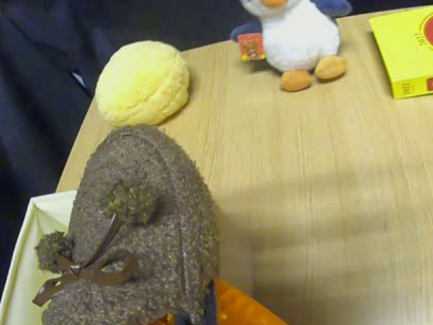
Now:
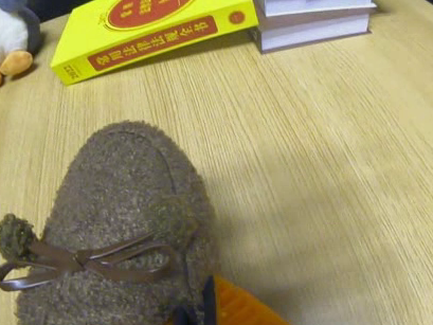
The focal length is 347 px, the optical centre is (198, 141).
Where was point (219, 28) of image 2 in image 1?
out of view
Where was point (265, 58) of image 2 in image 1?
out of view
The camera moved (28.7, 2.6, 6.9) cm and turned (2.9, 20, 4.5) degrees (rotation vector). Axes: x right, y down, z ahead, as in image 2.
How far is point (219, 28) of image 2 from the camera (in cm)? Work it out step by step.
Same point in image 1: out of view, so can't triangulate
Depth by eye ~ 38.2 cm
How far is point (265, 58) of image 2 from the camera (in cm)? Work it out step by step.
Same point in image 1: out of view, so can't triangulate
Depth by eye ~ 38.6 cm
